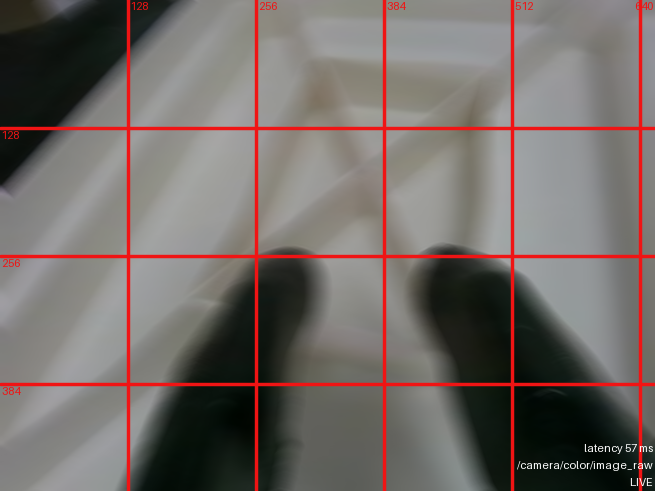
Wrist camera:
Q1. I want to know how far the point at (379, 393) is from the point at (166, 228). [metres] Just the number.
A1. 0.117

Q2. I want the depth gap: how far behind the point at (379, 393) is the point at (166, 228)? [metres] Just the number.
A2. 0.064

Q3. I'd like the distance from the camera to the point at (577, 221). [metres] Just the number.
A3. 0.147

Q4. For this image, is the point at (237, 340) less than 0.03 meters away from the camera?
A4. Nope.

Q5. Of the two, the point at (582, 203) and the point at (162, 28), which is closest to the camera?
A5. point at (582, 203)

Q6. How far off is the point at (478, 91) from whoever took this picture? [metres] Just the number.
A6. 0.166

